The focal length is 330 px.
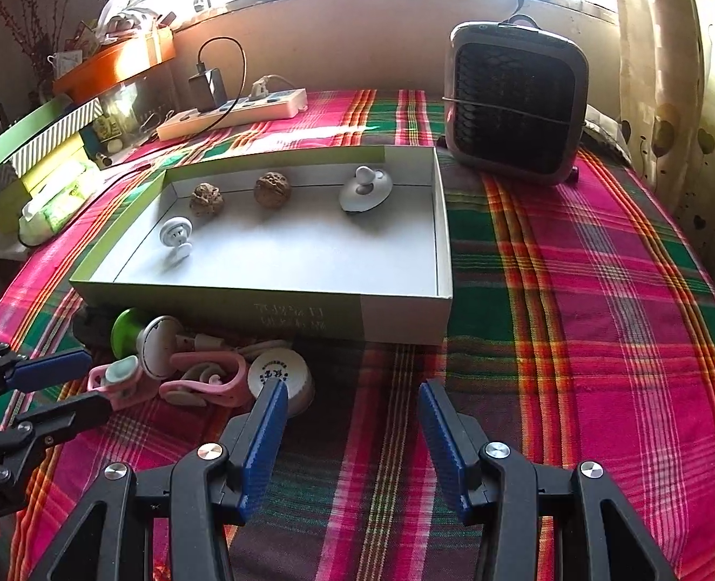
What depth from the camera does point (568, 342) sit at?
0.485 feet

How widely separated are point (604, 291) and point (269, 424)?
0.201 m

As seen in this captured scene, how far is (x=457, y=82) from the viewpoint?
21.6 centimetres

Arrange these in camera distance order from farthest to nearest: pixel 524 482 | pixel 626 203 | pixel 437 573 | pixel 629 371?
pixel 626 203
pixel 629 371
pixel 437 573
pixel 524 482

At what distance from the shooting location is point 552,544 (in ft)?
0.281

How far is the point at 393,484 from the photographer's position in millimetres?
115

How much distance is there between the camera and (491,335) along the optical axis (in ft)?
0.512

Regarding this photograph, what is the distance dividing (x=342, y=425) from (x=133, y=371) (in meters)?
0.107

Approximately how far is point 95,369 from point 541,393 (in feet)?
0.738

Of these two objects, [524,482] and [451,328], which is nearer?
[524,482]

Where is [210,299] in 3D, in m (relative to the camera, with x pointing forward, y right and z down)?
(0.152, -0.072, 0.004)

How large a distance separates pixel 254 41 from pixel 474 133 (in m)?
0.518

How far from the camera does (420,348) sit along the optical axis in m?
0.155

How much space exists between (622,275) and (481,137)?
15.1 cm

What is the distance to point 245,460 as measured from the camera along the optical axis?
0.237 ft

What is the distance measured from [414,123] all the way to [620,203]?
24.6 cm

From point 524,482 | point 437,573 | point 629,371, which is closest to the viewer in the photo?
point 524,482

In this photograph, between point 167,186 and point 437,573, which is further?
point 167,186

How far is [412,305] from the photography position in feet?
0.446

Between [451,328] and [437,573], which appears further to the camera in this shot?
[451,328]

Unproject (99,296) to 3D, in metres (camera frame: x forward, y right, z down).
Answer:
(0.169, -0.168, 0.002)

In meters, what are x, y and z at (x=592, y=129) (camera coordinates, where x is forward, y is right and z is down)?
(0.293, 0.284, -0.197)

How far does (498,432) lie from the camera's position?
0.405 feet
